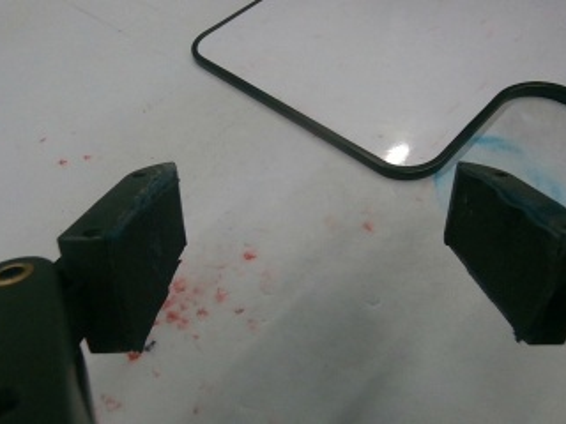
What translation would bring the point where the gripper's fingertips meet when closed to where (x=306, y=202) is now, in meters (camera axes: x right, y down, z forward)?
(0.001, 0.001, 0.047)

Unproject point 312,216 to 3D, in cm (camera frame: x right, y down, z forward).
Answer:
(1.2, 0.2, 15.1)

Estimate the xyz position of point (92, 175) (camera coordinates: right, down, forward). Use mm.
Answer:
(-88, -17, 181)

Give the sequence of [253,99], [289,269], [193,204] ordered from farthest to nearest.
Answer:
1. [253,99]
2. [193,204]
3. [289,269]

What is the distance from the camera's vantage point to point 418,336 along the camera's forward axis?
0.120 m

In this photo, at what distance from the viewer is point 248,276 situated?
5.54 inches

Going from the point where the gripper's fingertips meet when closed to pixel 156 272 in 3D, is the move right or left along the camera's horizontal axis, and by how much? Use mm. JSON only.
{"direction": "left", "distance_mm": 38}

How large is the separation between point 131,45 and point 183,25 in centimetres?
3.4

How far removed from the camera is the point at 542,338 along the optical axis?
0.076m

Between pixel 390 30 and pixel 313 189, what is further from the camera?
pixel 390 30

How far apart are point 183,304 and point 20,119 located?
15.5 centimetres

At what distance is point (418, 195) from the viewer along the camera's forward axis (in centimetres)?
14.9

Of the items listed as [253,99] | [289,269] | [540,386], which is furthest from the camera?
[253,99]

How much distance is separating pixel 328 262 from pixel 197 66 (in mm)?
143

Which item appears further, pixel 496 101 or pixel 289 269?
pixel 496 101

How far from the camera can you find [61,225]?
0.167m

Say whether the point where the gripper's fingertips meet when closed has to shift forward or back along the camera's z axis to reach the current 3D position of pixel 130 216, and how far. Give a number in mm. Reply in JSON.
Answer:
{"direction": "back", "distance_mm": 26}

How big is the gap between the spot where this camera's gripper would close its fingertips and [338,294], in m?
0.043

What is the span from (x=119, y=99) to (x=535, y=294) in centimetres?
20.9

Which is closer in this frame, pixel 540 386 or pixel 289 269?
pixel 540 386

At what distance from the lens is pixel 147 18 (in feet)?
0.839

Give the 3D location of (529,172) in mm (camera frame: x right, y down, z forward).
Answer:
(97, -16, 147)

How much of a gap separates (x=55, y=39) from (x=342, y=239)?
24.0cm

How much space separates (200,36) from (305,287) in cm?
16.9

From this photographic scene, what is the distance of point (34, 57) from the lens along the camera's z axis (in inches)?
9.75

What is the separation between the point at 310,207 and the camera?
153 mm

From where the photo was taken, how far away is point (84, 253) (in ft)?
0.243
